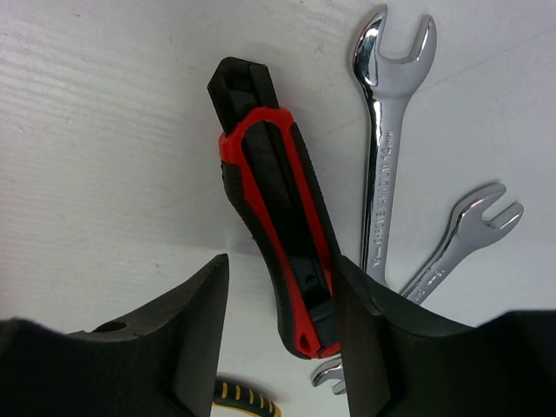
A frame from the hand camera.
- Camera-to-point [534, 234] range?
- 17.7 cm
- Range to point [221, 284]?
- 12.6 cm
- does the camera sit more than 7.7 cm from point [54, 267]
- Yes
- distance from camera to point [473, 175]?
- 15.2 cm
